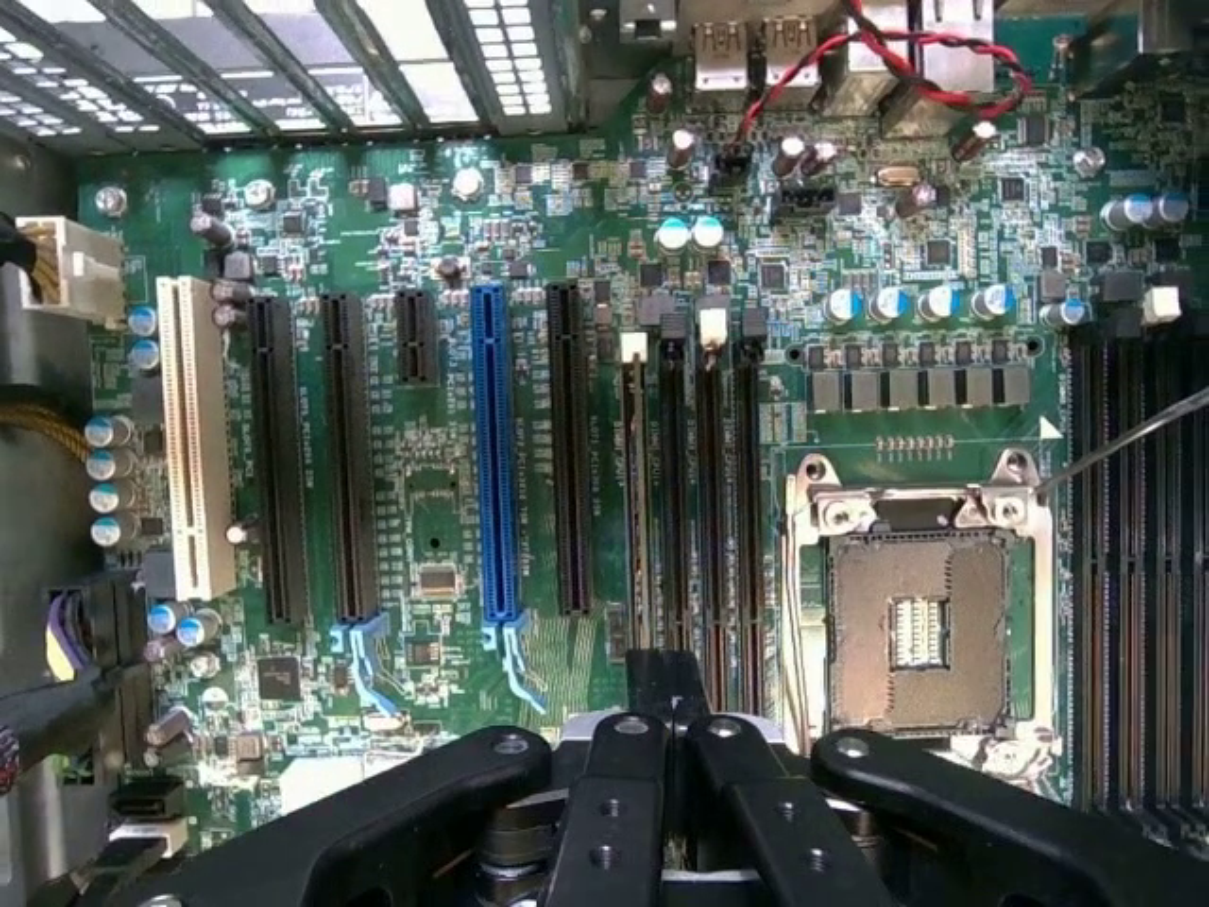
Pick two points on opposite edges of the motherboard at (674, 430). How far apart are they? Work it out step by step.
Actual size ≈ 27.2 cm
Opposite edges: (89, 463), (1068, 409)
Apparent size = √((1068 − 89)² + (463 − 409)²) = 980 px
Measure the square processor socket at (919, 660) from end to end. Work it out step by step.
Actual size ≈ 5.6 cm
Opposite edges: (919, 535), (919, 732)
Apparent size = 732 − 535 = 197 px
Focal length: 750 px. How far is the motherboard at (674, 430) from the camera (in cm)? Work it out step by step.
Distance = focal length × actual size / apparent size = 750 × 27.2 / 980 = 20.8 cm
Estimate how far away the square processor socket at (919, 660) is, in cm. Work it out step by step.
Distance = focal length × actual size / apparent size = 750 × 5.6 / 197 = 21.3 cm
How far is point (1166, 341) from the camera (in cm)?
19.5
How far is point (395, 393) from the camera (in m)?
0.210
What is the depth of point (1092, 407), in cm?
20.2
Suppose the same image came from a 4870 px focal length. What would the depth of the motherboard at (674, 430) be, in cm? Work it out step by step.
Distance = focal length × actual size / apparent size = 4870 × 27.2 / 980 = 135.2 cm
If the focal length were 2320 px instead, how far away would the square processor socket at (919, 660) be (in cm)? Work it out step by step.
Distance = focal length × actual size / apparent size = 2320 × 5.6 / 197 = 65.9 cm
